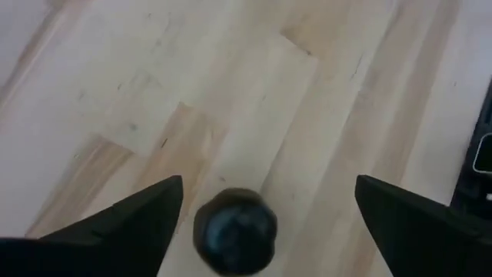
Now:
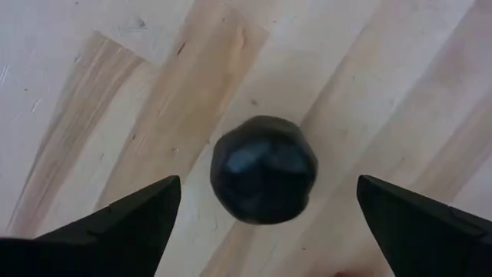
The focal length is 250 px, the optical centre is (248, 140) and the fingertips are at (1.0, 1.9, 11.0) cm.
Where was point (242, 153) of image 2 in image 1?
[220, 216]
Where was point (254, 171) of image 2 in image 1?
[230, 229]
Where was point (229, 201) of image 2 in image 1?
[212, 259]
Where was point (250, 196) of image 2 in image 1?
[229, 250]
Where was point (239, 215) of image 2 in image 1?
[220, 270]
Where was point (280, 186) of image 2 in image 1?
[252, 239]
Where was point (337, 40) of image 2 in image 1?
[276, 130]
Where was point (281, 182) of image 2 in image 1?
[253, 235]
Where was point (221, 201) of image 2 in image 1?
[205, 260]
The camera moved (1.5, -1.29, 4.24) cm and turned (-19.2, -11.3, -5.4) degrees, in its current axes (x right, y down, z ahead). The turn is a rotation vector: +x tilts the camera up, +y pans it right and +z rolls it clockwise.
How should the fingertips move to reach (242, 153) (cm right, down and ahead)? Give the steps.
Match in image 1: (220, 216)
Lens distortion: small
Without the rotation = (220, 216) rotated by (19.2, 11.3, 5.4) degrees = (267, 129)
Shift in x = 267 - 242 = 25 px
Pixels from centre = 267 - 248 = 19 px
Depth = (focal length * move right - pixels from centre * move ahead) / shift = (250 * 1.5 - 19 * 4.24) / 25 = (375 - 80.56) / 25 = 294.44 / 25 = 11.8 cm
Right of the camera = (x - centre x) * depth / focal length = (242 - 248) * 11.8 / 250 = -0.3 cm
Down from the camera = (y - centre y) * depth / focal length = (153 - 140) * 11.8 / 250 = 0.6 cm
Offset = (right, down, depth) - fingertips = (-0.3, 0.6, 11.8) - (1.0, 1.9, 11.0) = (-1.3, -1.3, 0.8) cm
Between the fingers? maybe
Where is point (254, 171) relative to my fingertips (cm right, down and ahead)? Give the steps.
Match in image 1: (230, 229)
Lens distortion: small
Without the rotation = (230, 229) rotated by (19.2, 11.3, 5.4) degrees = (275, 142)
Shift in y = 142 - 171 = -29 px
Pixels from centre = 142 - 140 = 2 px
Depth = (focal length * move down - pixels from centre * move ahead) / shift = (250 * (-1.29) - 2 * 4.24) / (-29) = (-322.5 - 8.48) / (-29) = -330.98 / (-29) = 11.4 cm
Right of the camera = (x - centre x) * depth / focal length = (254 - 248) * 11.4 / 250 = 0.3 cm
Down from the camera = (y - centre y) * depth / focal length = (171 - 140) * 11.4 / 250 = 1.4 cm
Offset = (right, down, depth) - fingertips = (0.3, 1.4, 11.4) - (1.0, 1.9, 11.0) = (-0.7, -0.5, 0.4) cm
Between the fingers? maybe
